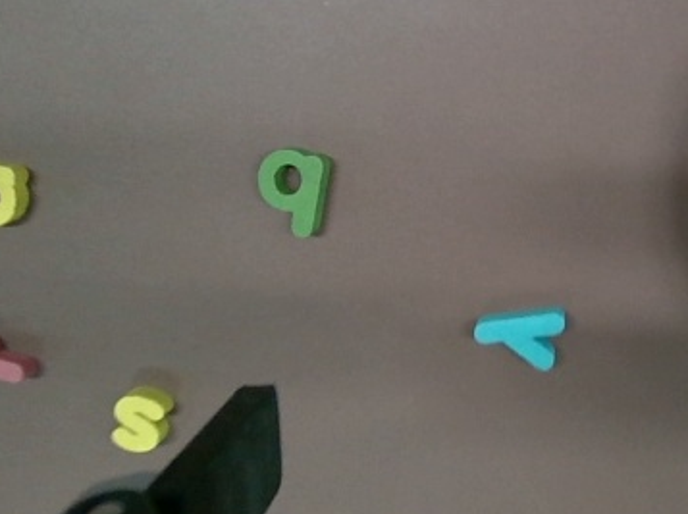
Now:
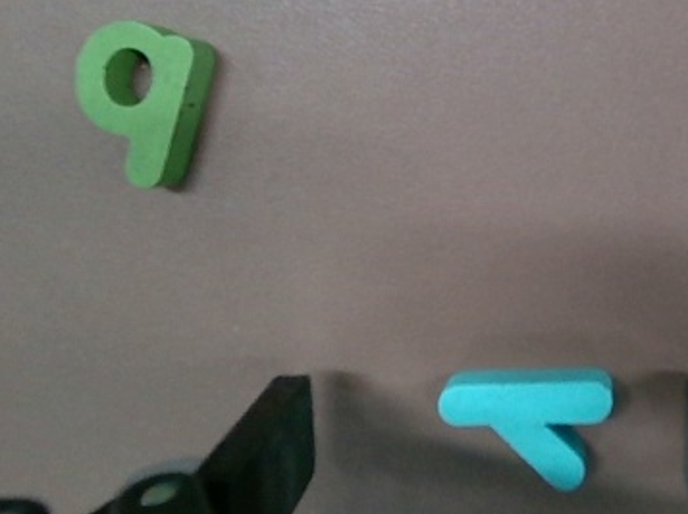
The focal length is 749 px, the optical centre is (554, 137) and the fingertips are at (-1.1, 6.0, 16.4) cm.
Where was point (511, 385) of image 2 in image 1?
[511, 320]
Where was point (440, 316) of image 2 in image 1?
[469, 287]
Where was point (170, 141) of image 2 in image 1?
[314, 212]
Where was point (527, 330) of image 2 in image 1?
[517, 289]
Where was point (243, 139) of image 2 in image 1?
[352, 205]
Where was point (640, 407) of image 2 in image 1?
[581, 323]
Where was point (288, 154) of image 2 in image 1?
[377, 212]
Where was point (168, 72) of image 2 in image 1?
[309, 175]
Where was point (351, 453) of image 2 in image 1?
[426, 365]
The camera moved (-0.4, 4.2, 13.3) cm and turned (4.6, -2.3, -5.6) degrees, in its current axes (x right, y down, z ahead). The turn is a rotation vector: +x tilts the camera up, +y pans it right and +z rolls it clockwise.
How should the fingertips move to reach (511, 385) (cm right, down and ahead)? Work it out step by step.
In image 1: (511, 320)
Lens distortion: small
Corrected for the turn = (511, 320) rotated by (-4.6, 2.3, 5.6) degrees = (519, 381)
Disparity in x = 519 - 511 = 8 px, too small to triangulate
Estimated depth ~ 15.0 cm
Right of the camera = (x - centre x) * depth / focal length = (511 - 554) * 15.0 / 749 = -0.9 cm
Down from the camera = (y - centre y) * depth / focal length = (385 - 137) * 15.0 / 749 = 5.0 cm
From the fingertips = (right, down, depth) - fingertips = (-0.9, 5.0, 15.0) - (-1.1, 6.0, 16.4) = (0.2, -1.0, -1.4) cm
Would closing now pinch that exact spot? maybe
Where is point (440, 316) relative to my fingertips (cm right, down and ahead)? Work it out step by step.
In image 1: (469, 287)
Lens distortion: small
Corrected for the turn = (469, 287) rotated by (-4.6, 2.3, 5.6) degrees = (481, 342)
Disparity in x = 481 - 440 = 41 px
Pixels from centre = 481 - 554 = -73 px
Depth = (focal length * move right - pixels from centre * move ahead) / disparity = (749 * (-0.4) - (-73) * 13.3) / 41 = (-299.6 - (-970.9)) / 41 = 671.3 / 41 = 16.4 cm
Right of the camera = (x - centre x) * depth / focal length = (440 - 554) * 16.4 / 749 = -2.5 cm
Down from the camera = (y - centre y) * depth / focal length = (316 - 137) * 16.4 / 749 = 3.9 cm
From the fingertips = (right, down, depth) - fingertips = (-2.5, 3.9, 16.4) - (-1.1, 6.0, 16.4) = (-1.4, -2.1, 0.0) cm
Would closing now pinch that exact spot? no
